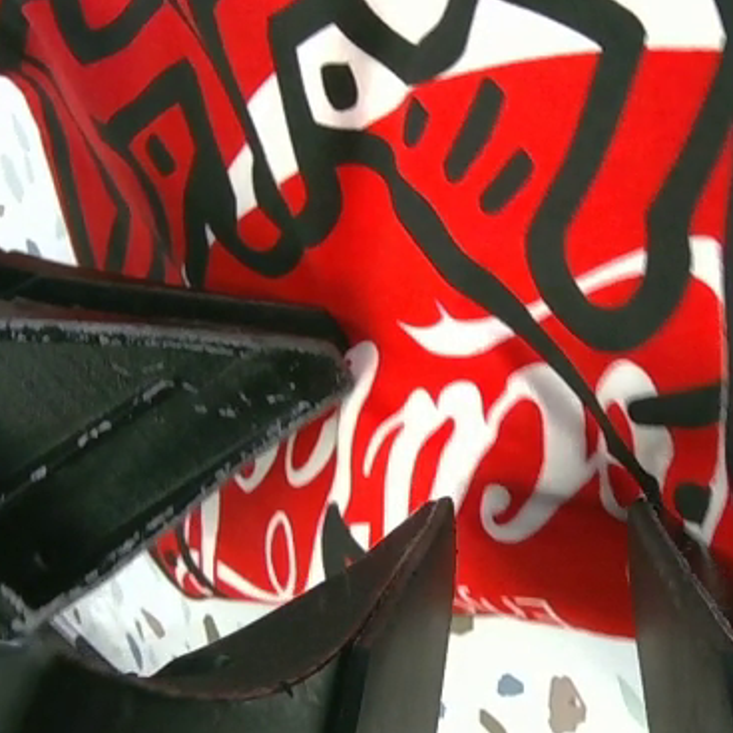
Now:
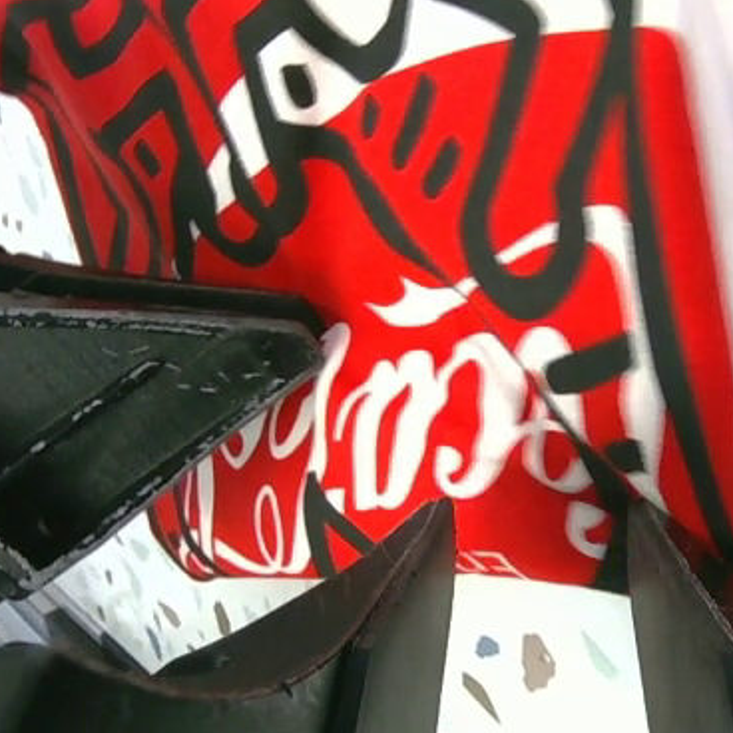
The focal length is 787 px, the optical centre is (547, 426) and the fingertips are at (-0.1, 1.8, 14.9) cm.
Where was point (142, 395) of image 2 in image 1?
[154, 418]
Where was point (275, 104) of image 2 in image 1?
[311, 105]
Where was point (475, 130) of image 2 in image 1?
[550, 146]
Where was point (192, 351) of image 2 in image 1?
[212, 371]
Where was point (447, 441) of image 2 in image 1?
[493, 483]
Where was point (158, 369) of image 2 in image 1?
[173, 390]
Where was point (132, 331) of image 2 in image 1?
[147, 348]
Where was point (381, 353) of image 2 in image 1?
[418, 381]
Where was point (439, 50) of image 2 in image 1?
[507, 56]
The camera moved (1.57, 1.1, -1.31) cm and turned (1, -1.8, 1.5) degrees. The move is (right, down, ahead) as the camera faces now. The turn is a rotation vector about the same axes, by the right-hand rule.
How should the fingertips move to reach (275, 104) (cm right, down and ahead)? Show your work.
Match in image 1: (311, 105)
Lens distortion: small
Corrected for the turn = (311, 105) rotated by (-1, 1.8, -1.5) degrees = (331, 130)
Parallax in x = 331 - 275 = 56 px
Pixels from centre = 331 - 547 = -216 px
Depth = (focal length * move right - pixels from centre * move ahead) / parallax = (787 * 1.57 - (-216) * (-1.31)) / 56 = (1235.59 - 282.96) / 56 = 952.63 / 56 = 17.0 cm
Right of the camera = (x - centre x) * depth / focal length = (275 - 547) * 17.0 / 787 = -5.9 cm
Down from the camera = (y - centre y) * depth / focal length = (104 - 426) * 17.0 / 787 = -7.0 cm
Offset = (right, down, depth) - fingertips = (-5.9, -7.0, 17.0) - (-0.1, 1.8, 14.9) = (-5.8, -8.8, 2.1) cm
Is that point where the fingertips would close? no
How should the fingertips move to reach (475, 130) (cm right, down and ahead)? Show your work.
Match in image 1: (550, 146)
Lens distortion: small
Corrected for the turn = (550, 146) rotated by (-1, 1.8, -1.5) degrees = (568, 161)
Parallax in x = 568 - 475 = 93 px
Pixels from centre = 568 - 547 = 21 px
Depth = (focal length * move right - pixels from centre * move ahead) / parallax = (787 * 1.57 - 21 * (-1.31)) / 93 = (1235.59 - (-27.51)) / 93 = 1263.1 / 93 = 13.6 cm
Right of the camera = (x - centre x) * depth / focal length = (475 - 547) * 13.6 / 787 = -1.2 cm
Down from the camera = (y - centre y) * depth / focal length = (130 - 426) * 13.6 / 787 = -5.1 cm
Offset = (right, down, depth) - fingertips = (-1.2, -5.1, 13.6) - (-0.1, 1.8, 14.9) = (-1.1, -6.9, -1.3) cm
Is that point where the fingertips would close? no
